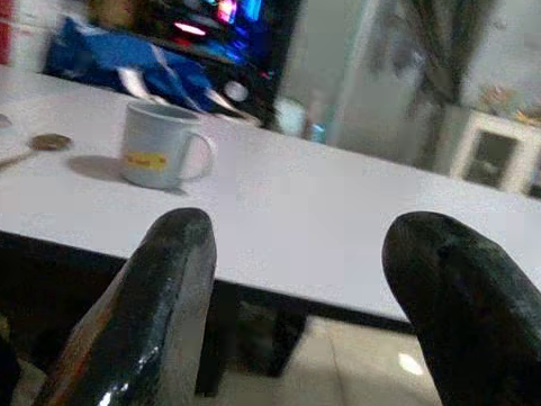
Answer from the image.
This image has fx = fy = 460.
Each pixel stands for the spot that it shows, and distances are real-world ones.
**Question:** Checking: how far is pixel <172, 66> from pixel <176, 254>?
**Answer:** roughly 109.8 centimeters

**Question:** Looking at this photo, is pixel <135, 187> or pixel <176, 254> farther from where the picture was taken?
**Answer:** Pixel <135, 187> is further.

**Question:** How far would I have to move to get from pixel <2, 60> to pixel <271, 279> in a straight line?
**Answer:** Somewhere around 90.3 centimeters.

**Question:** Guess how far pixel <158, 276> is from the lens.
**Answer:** About 7.0 centimeters from the camera.

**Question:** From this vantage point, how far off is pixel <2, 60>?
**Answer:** About 95.1 centimeters.

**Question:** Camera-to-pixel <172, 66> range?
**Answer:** The camera is 109.7 centimeters from pixel <172, 66>.

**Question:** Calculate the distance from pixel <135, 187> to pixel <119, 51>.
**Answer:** The distance is about 70.5 centimeters.

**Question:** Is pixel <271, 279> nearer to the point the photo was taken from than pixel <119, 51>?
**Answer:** yes

